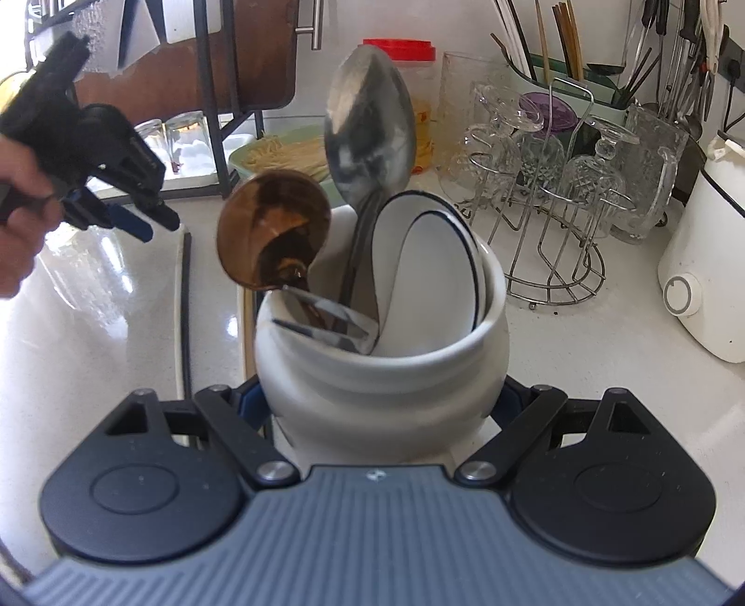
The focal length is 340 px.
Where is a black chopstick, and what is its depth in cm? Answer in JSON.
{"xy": [186, 308], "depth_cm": 24.0}
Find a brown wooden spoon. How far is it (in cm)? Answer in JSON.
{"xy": [273, 233], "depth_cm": 7.1}
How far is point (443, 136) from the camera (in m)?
0.39
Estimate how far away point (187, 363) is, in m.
0.20
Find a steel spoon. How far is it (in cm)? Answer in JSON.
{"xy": [370, 135], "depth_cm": 8.7}
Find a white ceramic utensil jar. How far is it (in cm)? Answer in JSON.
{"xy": [373, 373], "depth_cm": 6.9}
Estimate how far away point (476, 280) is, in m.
0.08
